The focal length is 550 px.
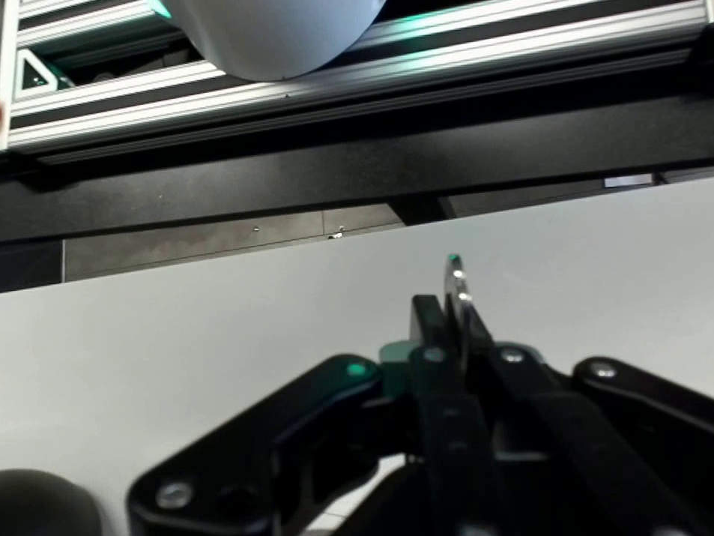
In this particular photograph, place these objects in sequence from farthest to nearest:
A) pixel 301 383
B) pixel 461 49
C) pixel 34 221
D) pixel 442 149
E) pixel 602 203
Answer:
pixel 34 221 → pixel 442 149 → pixel 461 49 → pixel 602 203 → pixel 301 383

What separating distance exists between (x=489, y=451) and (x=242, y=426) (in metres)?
0.044

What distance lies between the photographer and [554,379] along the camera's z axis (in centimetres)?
12.1

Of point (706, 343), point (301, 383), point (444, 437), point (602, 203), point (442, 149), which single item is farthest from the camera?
point (442, 149)

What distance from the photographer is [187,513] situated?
80 millimetres

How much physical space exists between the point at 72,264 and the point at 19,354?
128.9cm

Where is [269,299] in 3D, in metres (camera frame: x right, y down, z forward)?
(-0.049, 0.018, 0.306)

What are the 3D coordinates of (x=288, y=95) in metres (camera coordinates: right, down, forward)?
(-0.041, -0.103, 0.328)

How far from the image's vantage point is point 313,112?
345 millimetres

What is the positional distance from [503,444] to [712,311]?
0.593 feet

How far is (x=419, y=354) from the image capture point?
5.09 inches

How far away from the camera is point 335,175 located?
352mm

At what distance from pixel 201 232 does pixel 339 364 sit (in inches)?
52.73

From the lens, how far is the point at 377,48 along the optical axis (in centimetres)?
31.6

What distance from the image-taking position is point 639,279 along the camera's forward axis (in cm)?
25.6

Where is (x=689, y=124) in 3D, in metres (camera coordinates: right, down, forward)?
(0.177, -0.077, 0.299)

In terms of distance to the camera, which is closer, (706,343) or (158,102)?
(706,343)

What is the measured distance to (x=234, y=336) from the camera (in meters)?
0.309

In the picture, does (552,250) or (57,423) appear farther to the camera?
(57,423)

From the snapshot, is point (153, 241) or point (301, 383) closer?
point (301, 383)

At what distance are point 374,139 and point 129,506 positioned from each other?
0.295 metres

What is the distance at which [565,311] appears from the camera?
26.3 centimetres

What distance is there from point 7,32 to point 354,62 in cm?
27.9
